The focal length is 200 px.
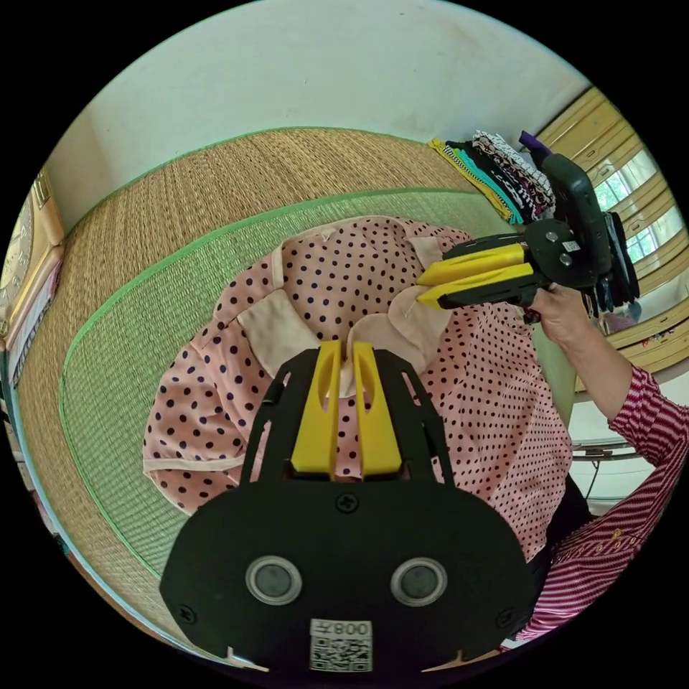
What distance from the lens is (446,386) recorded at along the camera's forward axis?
22.0cm

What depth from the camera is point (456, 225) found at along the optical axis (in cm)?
33.9

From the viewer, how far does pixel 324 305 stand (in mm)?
200

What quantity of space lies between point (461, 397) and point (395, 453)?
0.209 metres

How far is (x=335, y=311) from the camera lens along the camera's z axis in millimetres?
202

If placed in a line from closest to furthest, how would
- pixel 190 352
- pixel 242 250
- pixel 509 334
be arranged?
pixel 190 352
pixel 242 250
pixel 509 334

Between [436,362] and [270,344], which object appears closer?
[270,344]

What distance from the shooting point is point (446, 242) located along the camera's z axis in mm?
284

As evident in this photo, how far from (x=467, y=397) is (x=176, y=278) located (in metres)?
0.371

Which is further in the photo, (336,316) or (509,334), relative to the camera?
(509,334)

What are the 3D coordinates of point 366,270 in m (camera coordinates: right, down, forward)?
(0.020, -0.094, 0.224)

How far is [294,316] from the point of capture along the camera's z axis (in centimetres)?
18.0

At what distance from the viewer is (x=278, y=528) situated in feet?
0.130

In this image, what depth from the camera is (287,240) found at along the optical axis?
199 mm

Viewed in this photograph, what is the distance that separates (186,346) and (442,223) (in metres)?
0.438

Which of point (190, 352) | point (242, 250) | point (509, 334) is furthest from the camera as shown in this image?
point (509, 334)

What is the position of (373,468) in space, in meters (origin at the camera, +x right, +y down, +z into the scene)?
(0.008, 0.040, 0.062)

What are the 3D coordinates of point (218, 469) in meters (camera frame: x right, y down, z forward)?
(-0.109, 0.098, 0.131)

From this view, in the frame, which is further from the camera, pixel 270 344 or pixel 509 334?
pixel 509 334

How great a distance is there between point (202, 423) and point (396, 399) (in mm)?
153

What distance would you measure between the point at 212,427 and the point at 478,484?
1.075ft

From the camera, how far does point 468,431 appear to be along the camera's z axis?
0.726ft

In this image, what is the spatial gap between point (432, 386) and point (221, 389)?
8.29 inches
